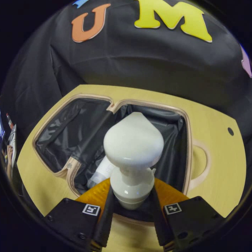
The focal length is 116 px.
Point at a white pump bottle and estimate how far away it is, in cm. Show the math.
Pixel: (132, 144)
Edge pixels: (112, 164), (161, 155)
Span in the image = √((161 − 112)² + (164 − 155)²) = 50 px
Real span ≈ 3.1 cm
Distance = focal length × real span / span in the image = 116 × 3.1 / 50 = 7.2 cm
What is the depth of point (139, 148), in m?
0.069
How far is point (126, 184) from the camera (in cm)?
9.9
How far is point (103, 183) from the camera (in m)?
0.121
